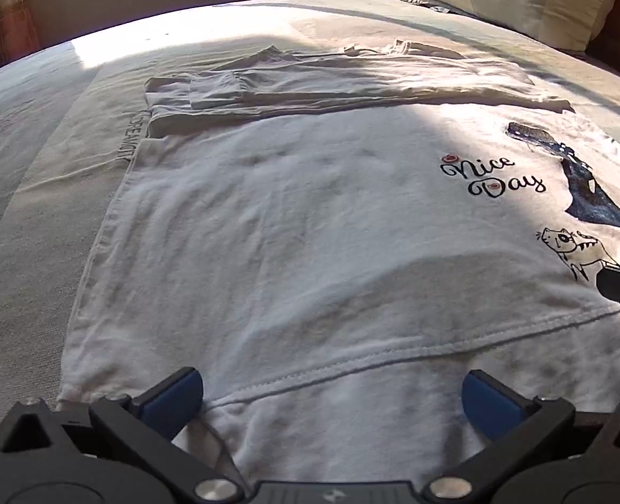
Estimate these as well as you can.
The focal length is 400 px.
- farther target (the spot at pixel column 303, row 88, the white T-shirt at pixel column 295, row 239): The spot at pixel column 303, row 88
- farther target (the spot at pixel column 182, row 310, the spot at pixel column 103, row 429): The spot at pixel column 182, row 310
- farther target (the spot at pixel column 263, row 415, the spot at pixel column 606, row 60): The spot at pixel column 606, row 60
